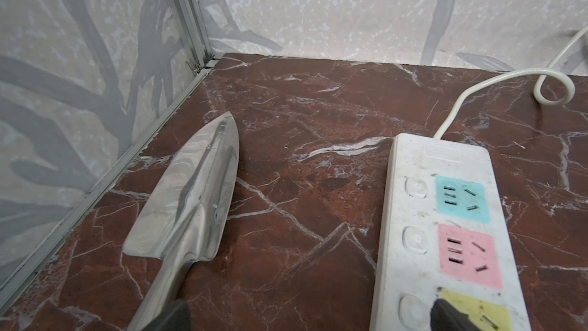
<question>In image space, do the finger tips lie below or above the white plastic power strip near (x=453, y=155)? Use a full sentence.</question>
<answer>In the photo, the finger tips are below the white plastic power strip near (x=453, y=155).</answer>
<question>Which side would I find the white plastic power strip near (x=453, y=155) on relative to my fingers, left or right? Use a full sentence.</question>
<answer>For alignment with the white plastic power strip near (x=453, y=155), the direction of travel is right.</answer>
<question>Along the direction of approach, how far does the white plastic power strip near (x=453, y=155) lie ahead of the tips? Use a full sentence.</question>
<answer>Along the tool axis, the white plastic power strip near (x=453, y=155) sits beyond the tool tip by 13.0 centimeters.</answer>
